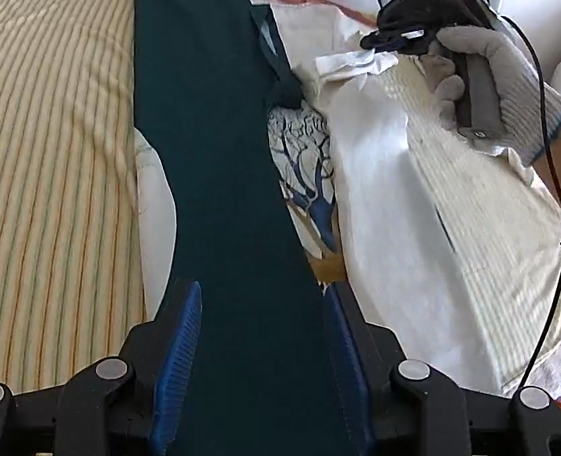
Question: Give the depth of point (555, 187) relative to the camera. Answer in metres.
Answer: about 0.263 metres

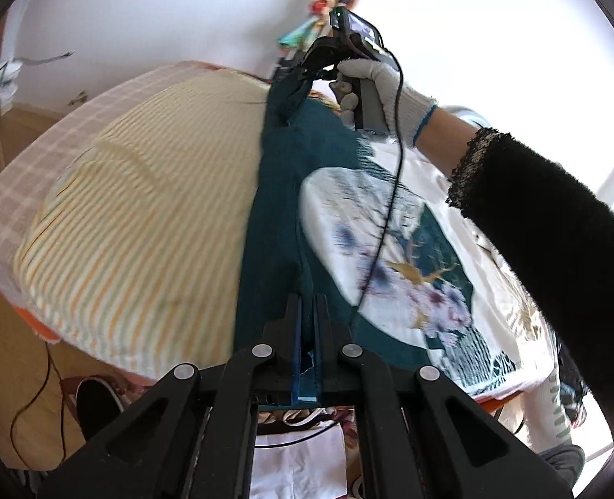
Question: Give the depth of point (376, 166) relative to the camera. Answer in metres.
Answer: about 0.425 metres

